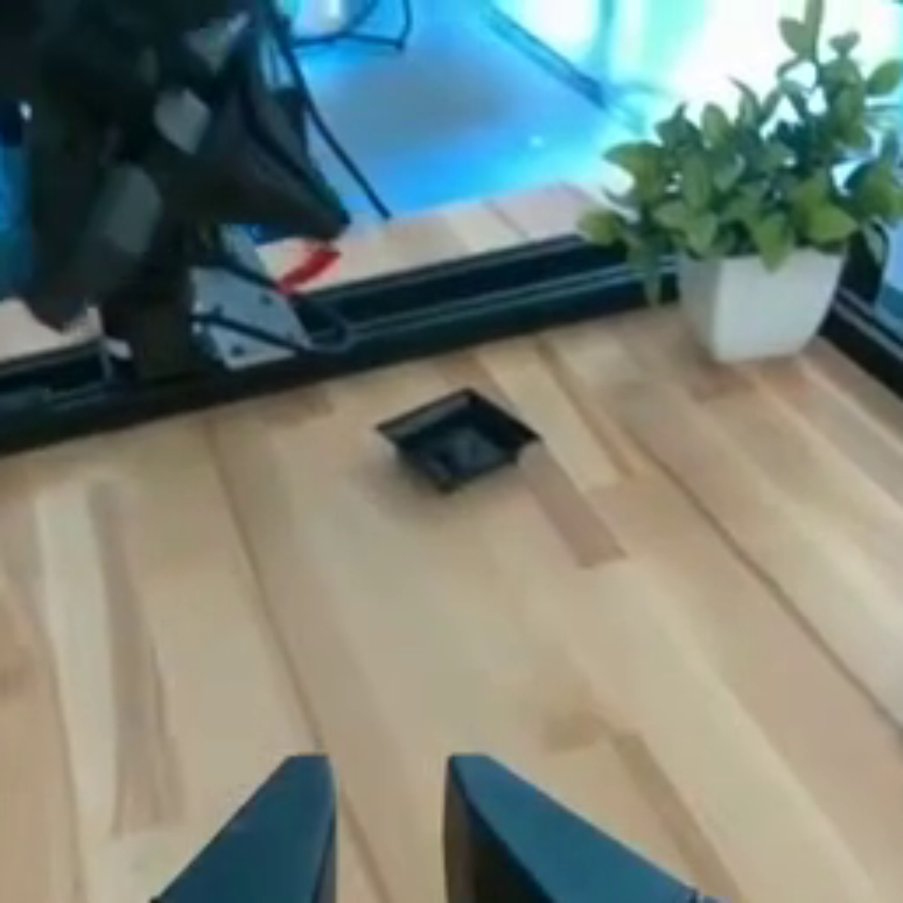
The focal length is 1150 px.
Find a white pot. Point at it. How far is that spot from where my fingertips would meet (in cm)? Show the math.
Where the fingertips would meet: at (415, 817), depth ≈ 10.9 cm
White pot: at (757, 309), depth ≈ 59.6 cm
Forward = object depth − fingertip depth = 59.6 − 10.9 = 48.7 cm
Right of the fingertips ≈ 22.7 cm
Down from the fingertips ≈ -18.2 cm
Straight-line distance = √(forward² + right² + down²) = √(48.7² + 22.7² + (-18.2)²) = 56.7 cm
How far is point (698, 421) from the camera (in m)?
0.594
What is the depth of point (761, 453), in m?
0.569
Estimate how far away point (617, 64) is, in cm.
329.0
